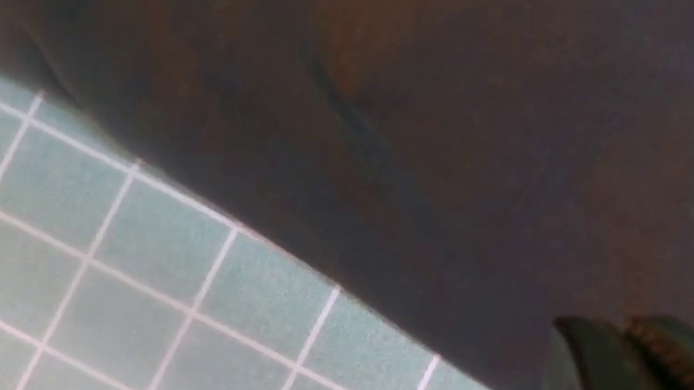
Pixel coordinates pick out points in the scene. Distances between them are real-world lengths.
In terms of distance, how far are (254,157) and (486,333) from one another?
115 mm

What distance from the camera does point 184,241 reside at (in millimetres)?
332

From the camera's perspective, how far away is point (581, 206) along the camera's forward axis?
1.088 ft

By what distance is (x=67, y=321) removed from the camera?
33.5cm

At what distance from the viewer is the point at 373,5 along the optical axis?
32.6 centimetres

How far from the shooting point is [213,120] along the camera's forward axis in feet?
1.079

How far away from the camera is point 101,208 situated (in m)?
0.332

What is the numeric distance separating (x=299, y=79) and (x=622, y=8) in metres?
0.129

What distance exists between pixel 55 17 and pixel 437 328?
0.196 m

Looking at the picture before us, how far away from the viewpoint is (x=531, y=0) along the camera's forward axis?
12.86 inches

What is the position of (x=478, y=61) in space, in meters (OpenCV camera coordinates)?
(0.052, -0.053, 0.328)

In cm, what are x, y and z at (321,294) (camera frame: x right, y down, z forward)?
(-1.0, 4.0, 33.3)

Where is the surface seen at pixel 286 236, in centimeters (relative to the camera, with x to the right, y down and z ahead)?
(-2.4, 1.7, 33.3)

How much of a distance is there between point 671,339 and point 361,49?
0.238 metres

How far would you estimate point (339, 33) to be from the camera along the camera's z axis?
0.327 meters

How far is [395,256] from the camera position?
0.333 meters

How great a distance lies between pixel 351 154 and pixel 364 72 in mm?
33

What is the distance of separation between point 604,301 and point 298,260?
0.121 m
